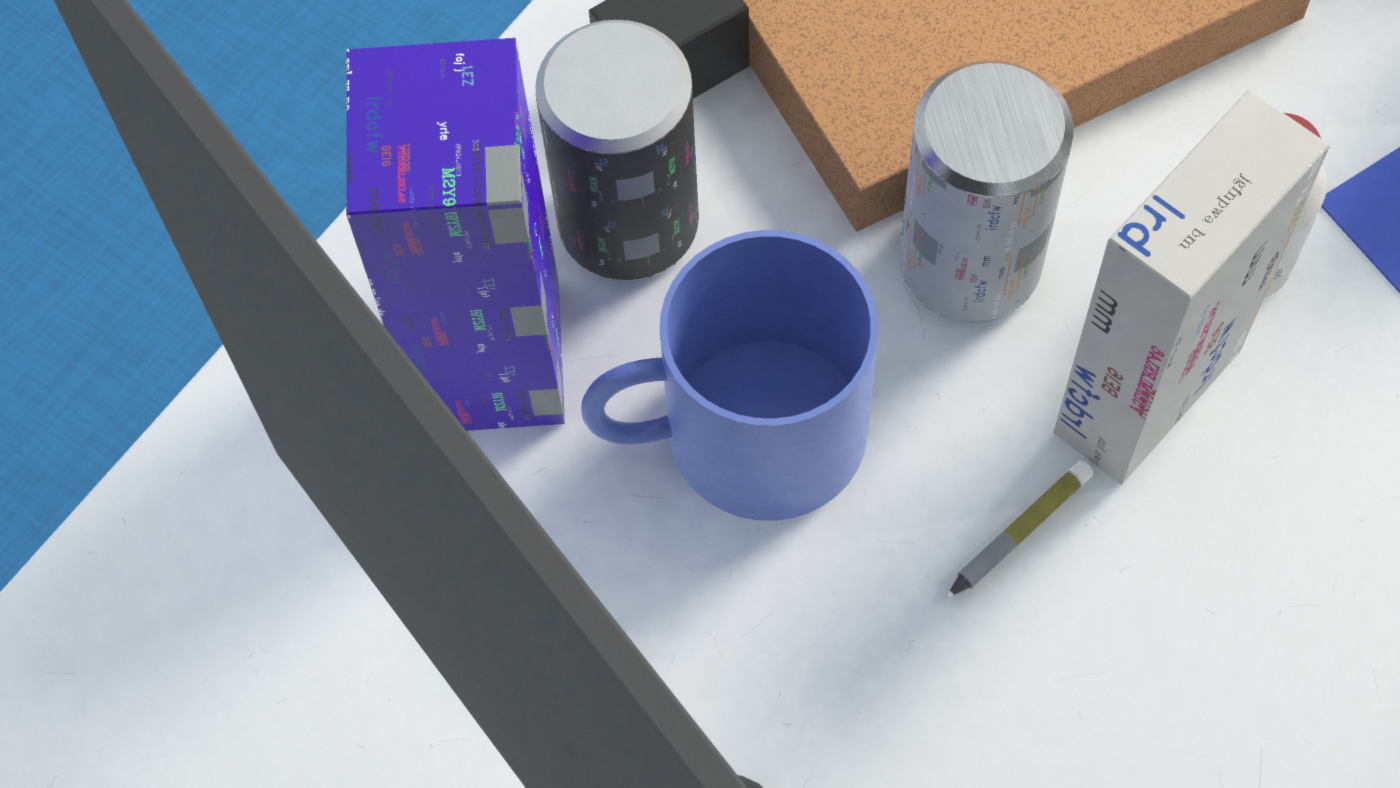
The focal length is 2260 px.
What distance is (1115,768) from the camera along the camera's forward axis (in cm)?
94.4

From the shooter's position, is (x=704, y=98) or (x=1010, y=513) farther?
(x=704, y=98)

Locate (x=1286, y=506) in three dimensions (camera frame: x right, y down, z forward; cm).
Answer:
(25.7, 4.9, 99.1)

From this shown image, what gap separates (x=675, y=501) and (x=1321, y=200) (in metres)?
0.309

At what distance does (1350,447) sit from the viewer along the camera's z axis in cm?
100.2

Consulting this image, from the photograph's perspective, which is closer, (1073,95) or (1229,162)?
(1229,162)

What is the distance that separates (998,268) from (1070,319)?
67 mm

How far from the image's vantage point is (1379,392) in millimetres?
1013

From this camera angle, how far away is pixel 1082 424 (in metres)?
0.980

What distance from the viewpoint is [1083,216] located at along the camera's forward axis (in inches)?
41.53

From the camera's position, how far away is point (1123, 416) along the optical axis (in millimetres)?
946

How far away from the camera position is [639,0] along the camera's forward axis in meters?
1.050

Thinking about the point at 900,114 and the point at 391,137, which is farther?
the point at 900,114

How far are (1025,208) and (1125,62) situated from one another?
0.143 meters

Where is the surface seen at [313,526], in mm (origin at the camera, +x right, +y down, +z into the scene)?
(-171, 59, 999)

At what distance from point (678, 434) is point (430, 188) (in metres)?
0.182

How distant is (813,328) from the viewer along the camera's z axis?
1.003 meters
